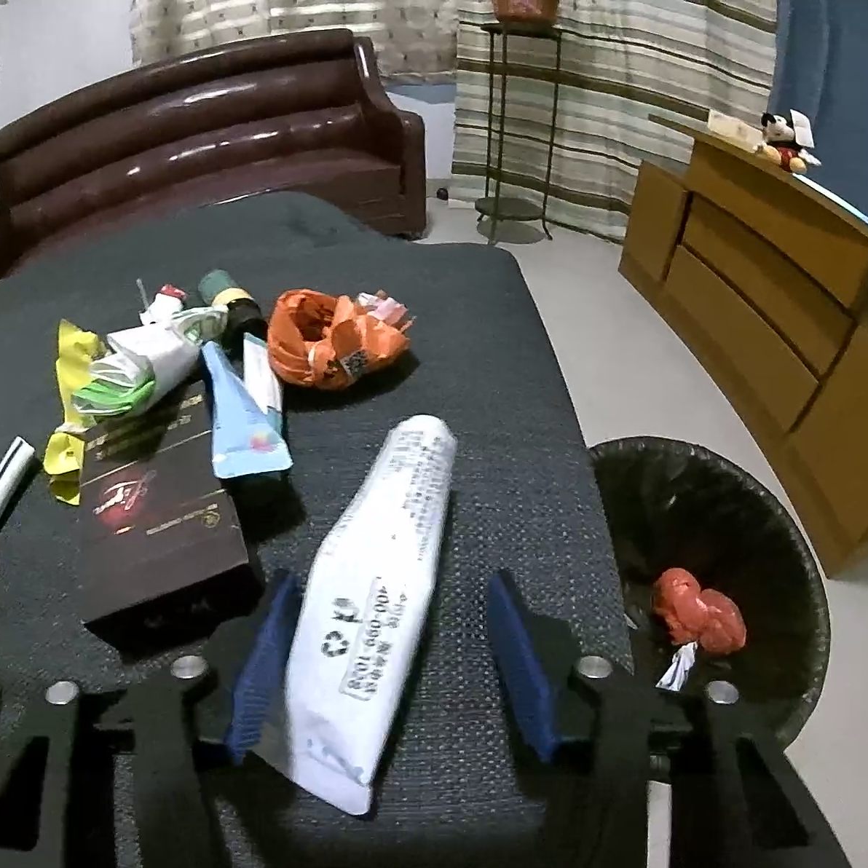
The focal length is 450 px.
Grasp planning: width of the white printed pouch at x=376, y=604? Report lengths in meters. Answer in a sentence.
I'd estimate 0.026 m.
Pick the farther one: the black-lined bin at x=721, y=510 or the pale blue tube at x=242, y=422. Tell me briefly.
The black-lined bin, by depth.
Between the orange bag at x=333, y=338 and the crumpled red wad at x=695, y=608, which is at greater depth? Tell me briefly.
Probably the crumpled red wad.
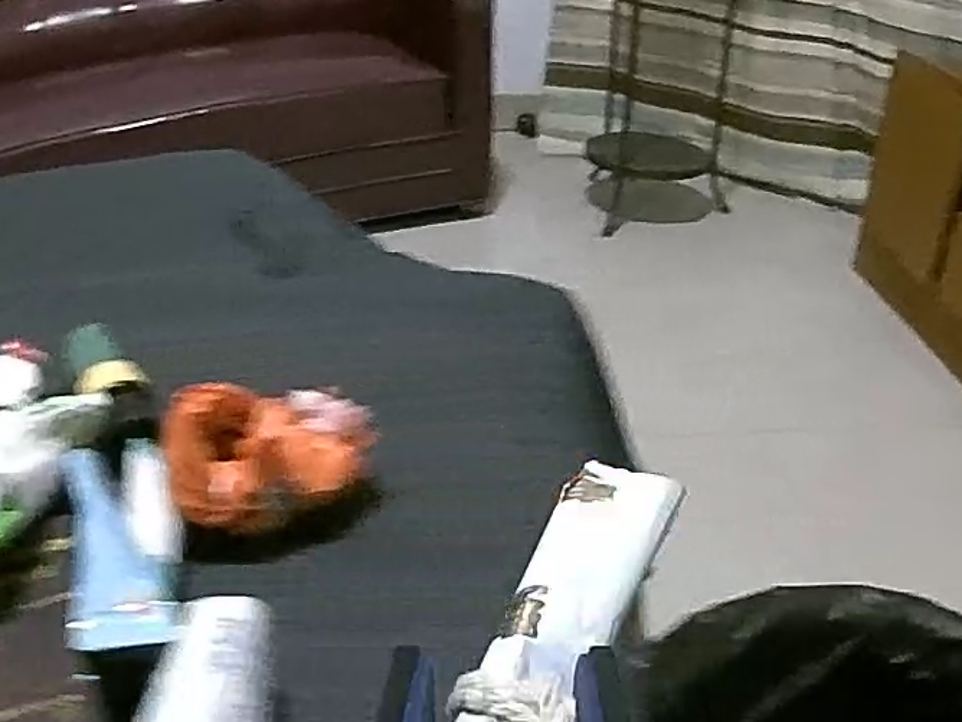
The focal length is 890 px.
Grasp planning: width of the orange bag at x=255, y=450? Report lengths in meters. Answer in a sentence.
I'd estimate 0.035 m.
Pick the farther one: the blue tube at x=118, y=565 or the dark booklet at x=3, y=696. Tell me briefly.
The blue tube, by depth.
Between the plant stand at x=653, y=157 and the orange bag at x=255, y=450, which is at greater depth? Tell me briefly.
Probably the plant stand.
